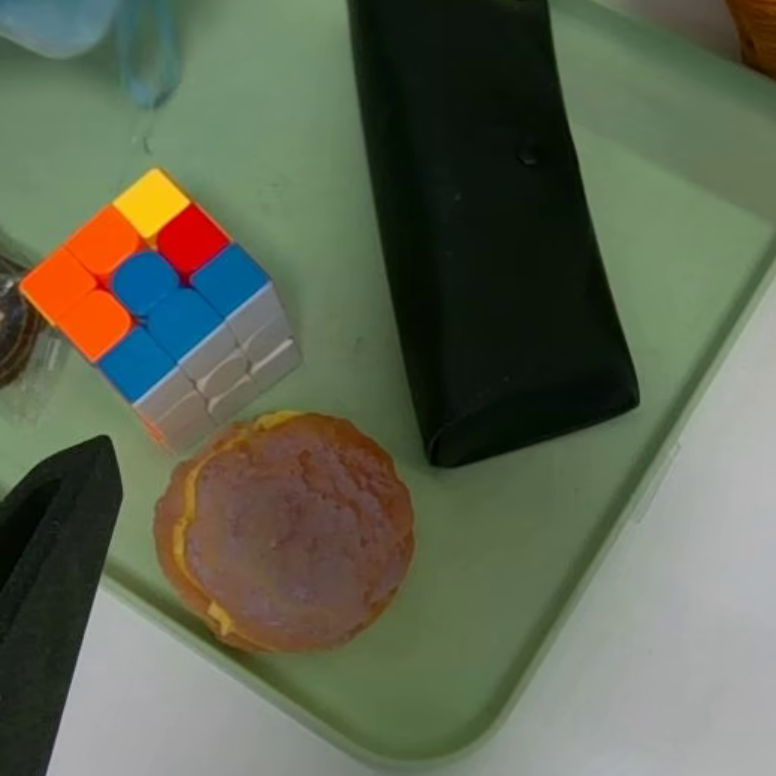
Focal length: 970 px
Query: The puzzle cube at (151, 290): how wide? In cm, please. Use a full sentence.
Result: For the puzzle cube at (151, 290), the width is 7.4 cm.
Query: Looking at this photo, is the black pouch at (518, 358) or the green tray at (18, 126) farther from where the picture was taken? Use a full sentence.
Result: Of the black pouch at (518, 358) and the green tray at (18, 126), the one farther from the camera is the green tray.
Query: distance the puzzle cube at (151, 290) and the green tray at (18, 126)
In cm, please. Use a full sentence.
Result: Going straight from the puzzle cube at (151, 290) to the green tray at (18, 126) covers 13.5 cm.
